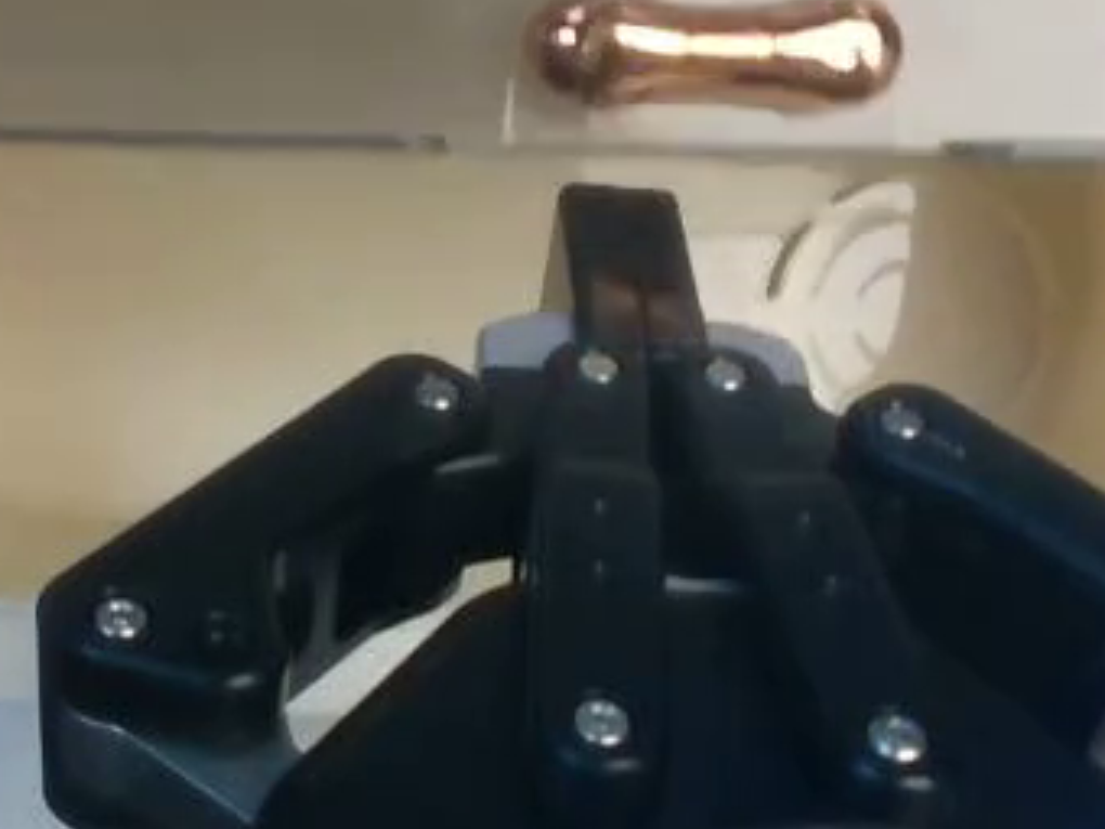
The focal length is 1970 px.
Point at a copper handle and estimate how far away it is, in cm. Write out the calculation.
Pixel: (723, 50)
Opposite edges: (524, 52), (901, 52)
Apparent size = 901 - 524 = 377 px
Actual size ~ 4.7 cm
Distance = focal length * actual size / apparent size = 1970 * 4.7 / 377 = 24.6 cm
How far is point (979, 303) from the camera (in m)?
0.50
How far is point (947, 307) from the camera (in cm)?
50.4
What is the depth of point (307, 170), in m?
0.50
